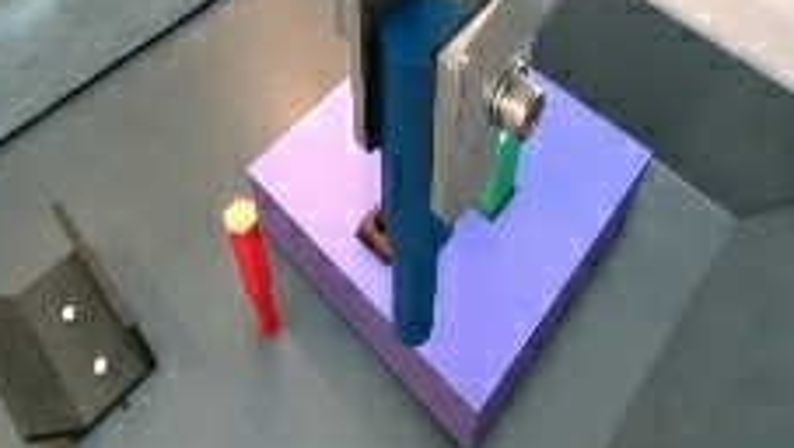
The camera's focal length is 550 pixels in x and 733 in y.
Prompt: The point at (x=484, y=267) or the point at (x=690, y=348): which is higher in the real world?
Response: the point at (x=484, y=267)

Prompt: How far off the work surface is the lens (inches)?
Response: 14.4 in

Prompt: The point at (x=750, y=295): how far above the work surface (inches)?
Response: 1.6 in

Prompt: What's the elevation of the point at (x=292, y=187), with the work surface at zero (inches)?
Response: 2.1 in

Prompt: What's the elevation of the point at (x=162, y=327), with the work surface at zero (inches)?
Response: 0.0 in

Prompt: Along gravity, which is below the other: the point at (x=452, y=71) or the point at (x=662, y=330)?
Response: the point at (x=662, y=330)

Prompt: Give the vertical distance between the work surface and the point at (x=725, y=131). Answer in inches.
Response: 1.8 in

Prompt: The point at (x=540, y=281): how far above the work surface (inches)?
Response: 2.1 in

